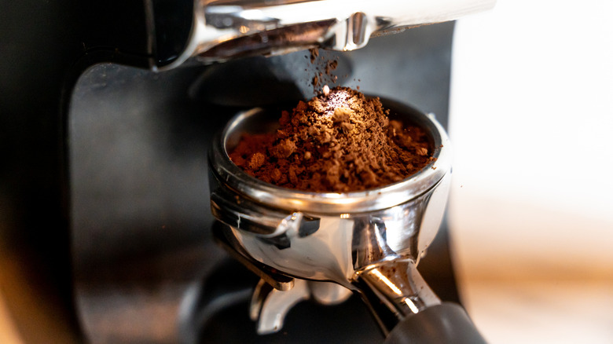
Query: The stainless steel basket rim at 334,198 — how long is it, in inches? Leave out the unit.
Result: 2.6
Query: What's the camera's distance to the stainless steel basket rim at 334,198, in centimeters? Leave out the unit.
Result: 22.7
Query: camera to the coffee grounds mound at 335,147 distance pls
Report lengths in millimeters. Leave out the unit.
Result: 241
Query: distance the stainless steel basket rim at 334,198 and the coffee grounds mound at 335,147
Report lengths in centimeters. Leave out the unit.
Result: 2.0
